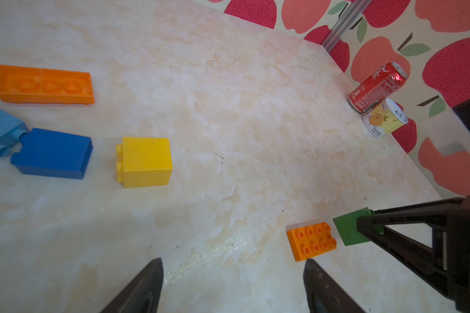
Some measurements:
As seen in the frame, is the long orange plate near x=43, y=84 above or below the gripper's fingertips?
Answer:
Above.
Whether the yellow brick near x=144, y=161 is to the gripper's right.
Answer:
No.
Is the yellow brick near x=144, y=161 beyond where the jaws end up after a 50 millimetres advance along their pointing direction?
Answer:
Yes.
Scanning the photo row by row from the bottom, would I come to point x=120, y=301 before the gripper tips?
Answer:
Yes.
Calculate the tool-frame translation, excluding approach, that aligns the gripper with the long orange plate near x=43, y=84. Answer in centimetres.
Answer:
left by 17.5; up by 7.1
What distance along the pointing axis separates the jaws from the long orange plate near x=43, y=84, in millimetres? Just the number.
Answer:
120
